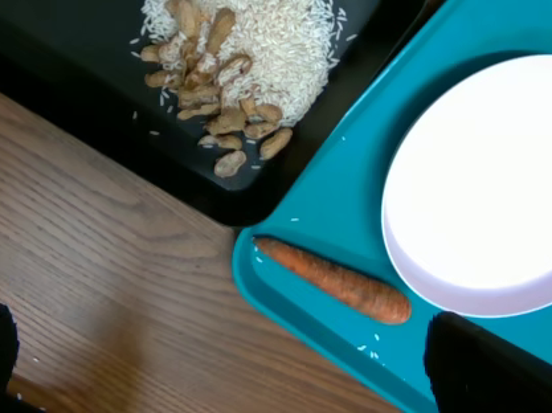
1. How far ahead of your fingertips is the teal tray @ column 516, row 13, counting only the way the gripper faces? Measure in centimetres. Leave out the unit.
22.0
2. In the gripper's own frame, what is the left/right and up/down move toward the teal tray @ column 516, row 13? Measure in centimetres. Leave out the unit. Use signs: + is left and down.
(-18.8, -4.5)
